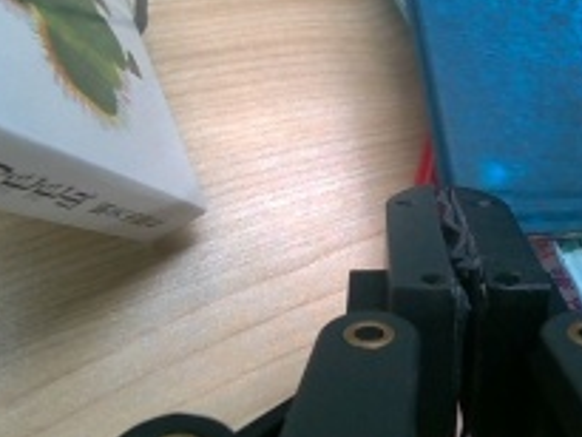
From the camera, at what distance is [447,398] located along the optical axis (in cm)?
7.7

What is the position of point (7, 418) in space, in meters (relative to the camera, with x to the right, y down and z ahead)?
(-0.055, 0.039, 0.128)

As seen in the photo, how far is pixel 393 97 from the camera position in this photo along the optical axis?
171 millimetres

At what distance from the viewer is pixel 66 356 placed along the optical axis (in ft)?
0.440

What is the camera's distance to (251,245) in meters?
0.149

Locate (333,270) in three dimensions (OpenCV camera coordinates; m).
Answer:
(0.011, 0.013, 0.151)

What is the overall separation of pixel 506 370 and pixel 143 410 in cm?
8.4

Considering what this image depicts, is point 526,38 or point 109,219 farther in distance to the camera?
point 526,38

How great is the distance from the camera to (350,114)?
16.6 centimetres

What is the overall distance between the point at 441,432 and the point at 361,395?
22 millimetres

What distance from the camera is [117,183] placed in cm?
10.4

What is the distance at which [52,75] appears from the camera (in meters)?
0.097

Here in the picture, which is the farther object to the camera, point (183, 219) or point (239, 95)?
point (239, 95)

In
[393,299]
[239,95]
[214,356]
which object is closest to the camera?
[393,299]

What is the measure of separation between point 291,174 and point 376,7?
61 millimetres

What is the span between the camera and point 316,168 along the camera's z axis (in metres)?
0.159

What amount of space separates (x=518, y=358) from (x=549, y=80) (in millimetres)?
98

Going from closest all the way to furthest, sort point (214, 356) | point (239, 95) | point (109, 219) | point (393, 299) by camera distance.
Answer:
point (393, 299), point (109, 219), point (214, 356), point (239, 95)

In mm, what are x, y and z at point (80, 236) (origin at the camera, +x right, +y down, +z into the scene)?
(-45, 4, 143)

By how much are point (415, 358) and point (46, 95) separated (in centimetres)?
6.3

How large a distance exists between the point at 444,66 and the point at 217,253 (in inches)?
2.73

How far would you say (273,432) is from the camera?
0.071m

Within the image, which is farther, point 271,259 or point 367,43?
point 367,43
